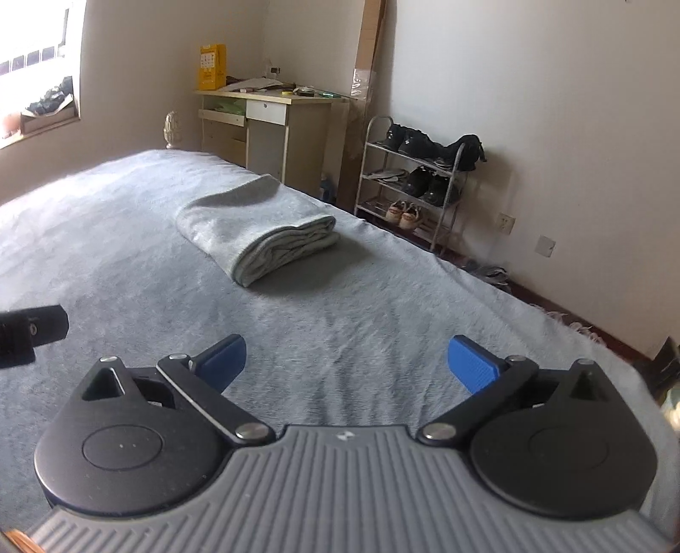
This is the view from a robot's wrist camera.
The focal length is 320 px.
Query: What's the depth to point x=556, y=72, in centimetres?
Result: About 91.7 centimetres
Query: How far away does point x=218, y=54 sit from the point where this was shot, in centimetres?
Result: About 140.8 centimetres
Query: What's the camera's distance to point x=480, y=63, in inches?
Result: About 43.7 inches
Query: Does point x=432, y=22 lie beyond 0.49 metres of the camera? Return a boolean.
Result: True
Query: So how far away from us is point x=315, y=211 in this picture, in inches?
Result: About 25.1 inches
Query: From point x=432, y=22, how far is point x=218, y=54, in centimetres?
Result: About 118.3 centimetres
